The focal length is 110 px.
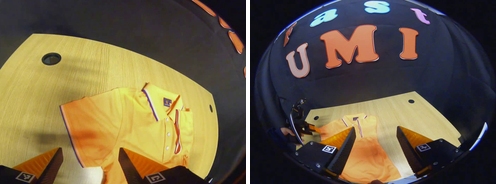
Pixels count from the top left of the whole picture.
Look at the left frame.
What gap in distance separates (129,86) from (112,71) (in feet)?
0.223

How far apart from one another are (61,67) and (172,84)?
1.272 ft

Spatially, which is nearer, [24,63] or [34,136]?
[34,136]

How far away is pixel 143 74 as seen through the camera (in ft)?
1.183

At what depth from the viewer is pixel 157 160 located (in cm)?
24.0

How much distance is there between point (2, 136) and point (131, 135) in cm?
30.2

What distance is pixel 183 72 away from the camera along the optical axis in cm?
51.4

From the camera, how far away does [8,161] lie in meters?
0.089

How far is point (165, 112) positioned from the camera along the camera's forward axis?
1.058 feet

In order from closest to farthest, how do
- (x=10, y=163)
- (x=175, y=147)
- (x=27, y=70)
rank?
1. (x=10, y=163)
2. (x=27, y=70)
3. (x=175, y=147)

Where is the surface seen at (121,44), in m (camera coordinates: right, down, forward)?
(0.005, -0.207, 0.398)

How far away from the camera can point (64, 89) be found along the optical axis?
0.228m

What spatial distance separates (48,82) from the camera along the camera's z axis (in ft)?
0.713

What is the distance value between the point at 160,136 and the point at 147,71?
0.241m

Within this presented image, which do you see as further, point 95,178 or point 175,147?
point 175,147

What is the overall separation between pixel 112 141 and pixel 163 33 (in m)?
0.423

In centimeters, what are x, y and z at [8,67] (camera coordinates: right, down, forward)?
(-30.9, -9.7, 18.2)

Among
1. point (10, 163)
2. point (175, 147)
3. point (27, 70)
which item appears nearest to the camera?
point (10, 163)

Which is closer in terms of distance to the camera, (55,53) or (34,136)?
(34,136)

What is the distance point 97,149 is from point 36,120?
0.484 feet

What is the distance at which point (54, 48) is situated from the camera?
0.903 feet

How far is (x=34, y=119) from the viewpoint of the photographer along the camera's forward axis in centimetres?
16.5

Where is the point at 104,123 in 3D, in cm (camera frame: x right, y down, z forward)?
(-3.9, 7.9, 23.5)
